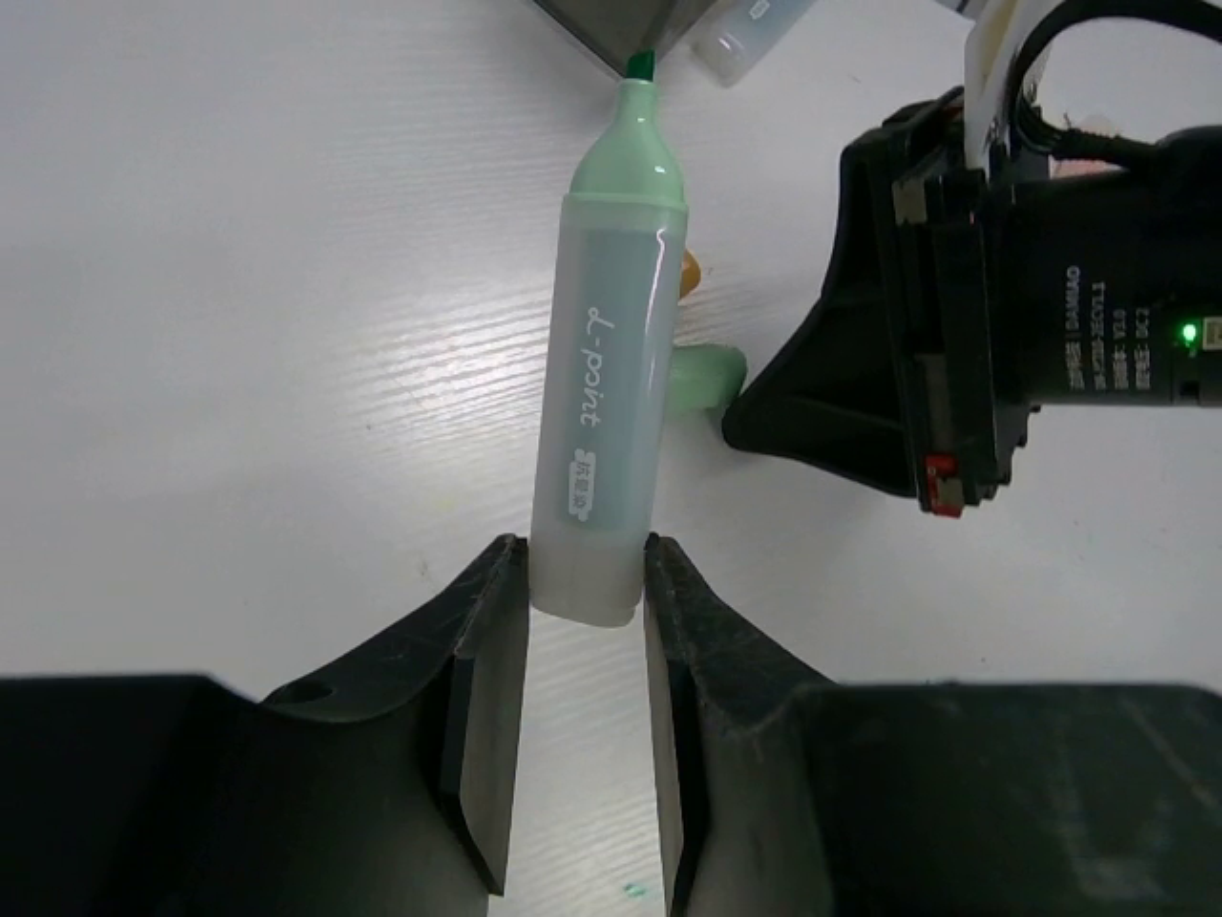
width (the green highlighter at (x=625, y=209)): 2 centimetres
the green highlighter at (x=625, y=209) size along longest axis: 10 centimetres
